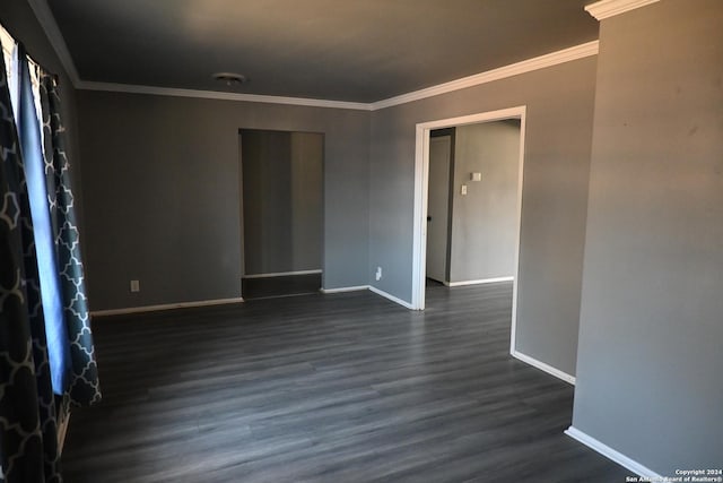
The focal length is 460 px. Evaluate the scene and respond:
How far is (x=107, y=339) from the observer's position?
4.30m

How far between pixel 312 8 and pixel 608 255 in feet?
6.99

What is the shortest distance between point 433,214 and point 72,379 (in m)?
5.29

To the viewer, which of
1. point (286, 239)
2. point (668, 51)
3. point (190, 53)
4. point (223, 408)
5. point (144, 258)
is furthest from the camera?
point (286, 239)

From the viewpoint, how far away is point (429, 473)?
7.83ft

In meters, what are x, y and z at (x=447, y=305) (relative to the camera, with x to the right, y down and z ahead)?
(1.05, 0.79, 5.66)

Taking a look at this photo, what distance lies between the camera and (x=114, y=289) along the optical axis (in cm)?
510

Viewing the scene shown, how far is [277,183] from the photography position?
7297mm

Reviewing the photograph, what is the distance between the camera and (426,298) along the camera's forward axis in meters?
6.05

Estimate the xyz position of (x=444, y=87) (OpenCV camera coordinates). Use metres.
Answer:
(0.83, -1.54, 4.66)

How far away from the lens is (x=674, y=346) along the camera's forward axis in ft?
7.28

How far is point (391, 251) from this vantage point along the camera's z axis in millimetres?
5879

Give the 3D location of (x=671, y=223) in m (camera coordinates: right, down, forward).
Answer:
(1.48, -0.09, 2.21)

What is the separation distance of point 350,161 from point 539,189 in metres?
2.92

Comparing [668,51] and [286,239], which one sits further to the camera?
[286,239]

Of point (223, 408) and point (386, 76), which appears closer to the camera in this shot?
point (223, 408)

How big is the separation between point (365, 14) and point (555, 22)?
115cm

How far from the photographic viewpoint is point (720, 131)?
79.3 inches

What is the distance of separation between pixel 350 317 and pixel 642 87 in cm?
355

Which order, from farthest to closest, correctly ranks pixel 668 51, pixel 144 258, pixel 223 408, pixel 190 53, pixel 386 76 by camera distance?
1. pixel 144 258
2. pixel 386 76
3. pixel 190 53
4. pixel 223 408
5. pixel 668 51

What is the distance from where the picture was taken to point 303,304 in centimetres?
559

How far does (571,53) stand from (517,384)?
2.45 m

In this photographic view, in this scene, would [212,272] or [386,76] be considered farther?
[212,272]
